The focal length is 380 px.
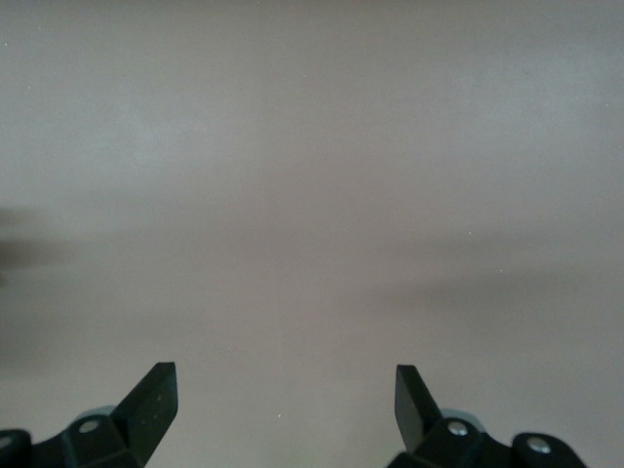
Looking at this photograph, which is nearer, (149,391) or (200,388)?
(149,391)

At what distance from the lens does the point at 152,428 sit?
0.128 meters

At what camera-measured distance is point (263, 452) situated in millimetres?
628

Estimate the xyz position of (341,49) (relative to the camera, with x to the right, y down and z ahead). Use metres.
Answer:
(0.038, -0.260, 0.524)

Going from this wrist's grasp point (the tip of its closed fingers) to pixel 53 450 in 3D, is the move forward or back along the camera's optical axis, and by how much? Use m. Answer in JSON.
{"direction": "back", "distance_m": 0.061}

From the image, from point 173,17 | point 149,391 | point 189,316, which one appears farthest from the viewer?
point 189,316

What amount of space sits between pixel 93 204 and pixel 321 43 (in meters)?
0.407

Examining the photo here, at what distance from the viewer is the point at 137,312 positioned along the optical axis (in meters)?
0.586

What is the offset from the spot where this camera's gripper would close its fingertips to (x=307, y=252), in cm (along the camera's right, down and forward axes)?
(0.0, -3.5, 40.8)

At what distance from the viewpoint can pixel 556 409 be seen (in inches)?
24.23

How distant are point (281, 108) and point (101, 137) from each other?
0.866ft

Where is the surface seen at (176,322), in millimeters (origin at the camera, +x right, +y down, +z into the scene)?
(-215, 136, 589)

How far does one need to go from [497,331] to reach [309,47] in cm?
51.5

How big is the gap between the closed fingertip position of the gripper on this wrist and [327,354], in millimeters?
455

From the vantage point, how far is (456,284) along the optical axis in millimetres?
581

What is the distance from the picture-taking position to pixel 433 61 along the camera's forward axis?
0.527m

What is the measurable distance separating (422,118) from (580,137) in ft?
0.768

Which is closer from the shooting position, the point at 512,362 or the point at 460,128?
the point at 460,128

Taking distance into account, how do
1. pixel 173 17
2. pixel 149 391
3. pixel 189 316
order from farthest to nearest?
1. pixel 189 316
2. pixel 173 17
3. pixel 149 391

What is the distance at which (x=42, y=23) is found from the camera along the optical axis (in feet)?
1.697

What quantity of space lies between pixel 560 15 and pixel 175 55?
21.12 inches

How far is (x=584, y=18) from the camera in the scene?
1.700 ft

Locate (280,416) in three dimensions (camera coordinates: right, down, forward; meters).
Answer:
(-0.056, 0.298, 0.617)

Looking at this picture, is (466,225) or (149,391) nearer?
(149,391)

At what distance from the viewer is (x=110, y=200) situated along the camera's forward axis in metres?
0.557

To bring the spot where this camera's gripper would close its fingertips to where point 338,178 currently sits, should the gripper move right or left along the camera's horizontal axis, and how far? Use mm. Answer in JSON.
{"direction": "right", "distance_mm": 46}

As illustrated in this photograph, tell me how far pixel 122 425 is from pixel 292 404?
0.546m
